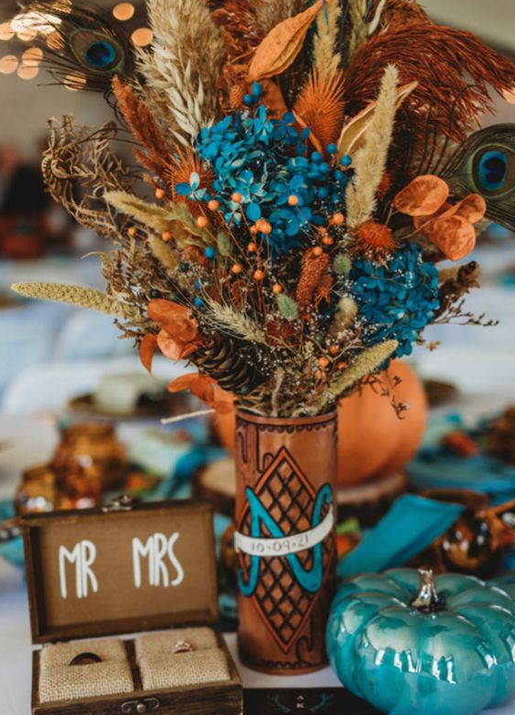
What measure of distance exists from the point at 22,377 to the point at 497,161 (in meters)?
1.78

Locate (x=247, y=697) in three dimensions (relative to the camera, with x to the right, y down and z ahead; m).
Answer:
(-0.01, 0.35, 0.84)

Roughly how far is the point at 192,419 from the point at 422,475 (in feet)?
2.00

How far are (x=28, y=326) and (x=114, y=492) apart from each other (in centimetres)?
164

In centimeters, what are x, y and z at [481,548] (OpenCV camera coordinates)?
(29, 25, 107)

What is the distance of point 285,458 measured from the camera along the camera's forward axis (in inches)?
33.8

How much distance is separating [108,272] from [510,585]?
0.65m

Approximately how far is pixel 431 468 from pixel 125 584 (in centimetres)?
76

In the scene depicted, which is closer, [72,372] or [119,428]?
[119,428]

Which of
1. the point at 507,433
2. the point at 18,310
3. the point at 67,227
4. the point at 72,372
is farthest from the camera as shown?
the point at 67,227

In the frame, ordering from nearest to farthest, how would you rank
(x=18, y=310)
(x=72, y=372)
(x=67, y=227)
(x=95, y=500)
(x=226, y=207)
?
(x=226, y=207) → (x=95, y=500) → (x=72, y=372) → (x=18, y=310) → (x=67, y=227)

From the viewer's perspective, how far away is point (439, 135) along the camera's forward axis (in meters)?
0.81

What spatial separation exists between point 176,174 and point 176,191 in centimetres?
2

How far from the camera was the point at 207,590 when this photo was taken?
0.95 meters

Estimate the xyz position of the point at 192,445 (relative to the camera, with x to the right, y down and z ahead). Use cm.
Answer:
(-13, 17, 160)

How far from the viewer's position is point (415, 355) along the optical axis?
115 inches

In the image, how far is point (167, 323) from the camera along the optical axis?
0.76 meters

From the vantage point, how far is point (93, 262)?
5.67 metres

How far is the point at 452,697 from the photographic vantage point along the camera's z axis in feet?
2.52

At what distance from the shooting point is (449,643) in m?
0.76

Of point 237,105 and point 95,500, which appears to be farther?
point 95,500

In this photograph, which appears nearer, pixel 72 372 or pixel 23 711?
pixel 23 711

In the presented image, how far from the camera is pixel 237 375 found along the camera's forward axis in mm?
808
